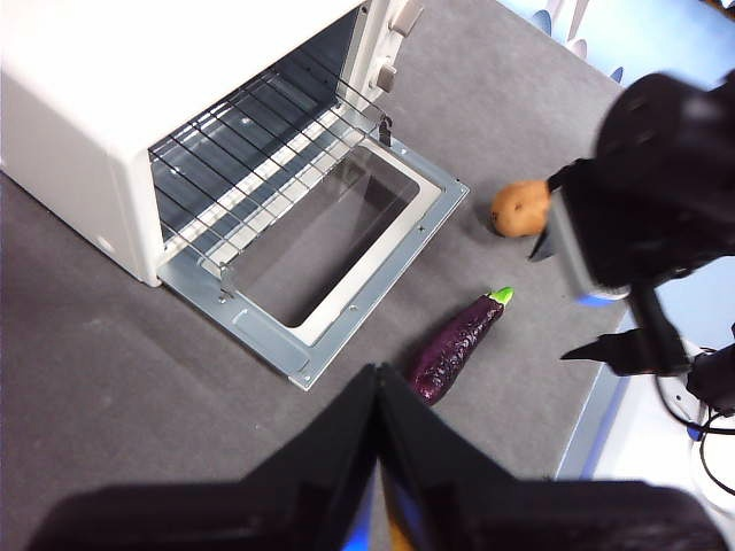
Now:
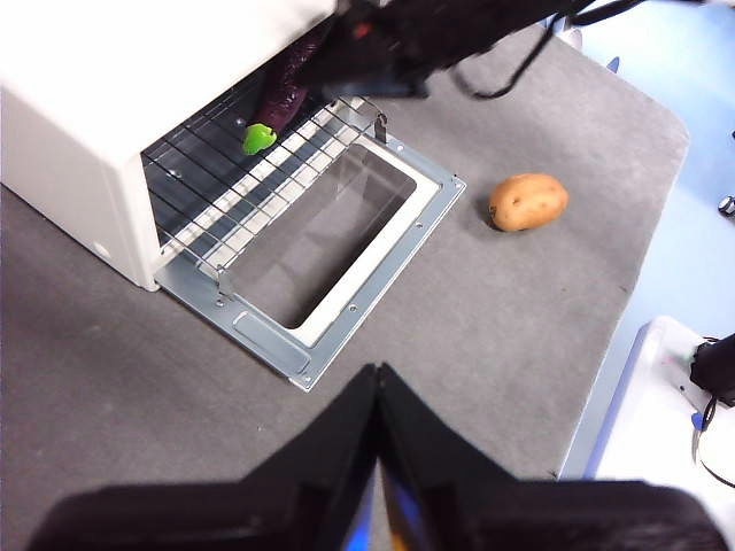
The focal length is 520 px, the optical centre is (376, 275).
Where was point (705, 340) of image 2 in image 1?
[702, 350]
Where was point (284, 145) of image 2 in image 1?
[289, 145]
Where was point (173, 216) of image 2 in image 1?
[178, 212]
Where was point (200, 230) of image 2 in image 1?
[203, 227]
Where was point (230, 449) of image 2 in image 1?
[227, 446]
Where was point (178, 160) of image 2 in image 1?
[184, 157]
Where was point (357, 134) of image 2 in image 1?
[362, 137]
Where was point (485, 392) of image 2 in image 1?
[482, 395]
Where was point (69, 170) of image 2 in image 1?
[76, 163]
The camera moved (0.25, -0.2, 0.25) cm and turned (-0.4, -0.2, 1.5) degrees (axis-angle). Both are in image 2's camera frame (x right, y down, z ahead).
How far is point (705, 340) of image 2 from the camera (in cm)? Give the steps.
Same point in image 1: (702, 350)
Lens distortion: small
Corrected for the turn = (702, 350) rotated by (0.4, 0.2, -1.5) degrees = (706, 338)
Disparity in y = 338 - 340 = -2 px, too small to triangulate
Depth: about 60.1 cm
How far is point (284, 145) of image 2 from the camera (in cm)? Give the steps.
Same point in image 1: (289, 145)
Lens distortion: small
Corrected for the turn = (289, 145) rotated by (0.4, 0.2, -1.5) degrees = (287, 144)
Disparity in x = 287 - 284 = 3 px, too small to triangulate
Depth: about 52.1 cm
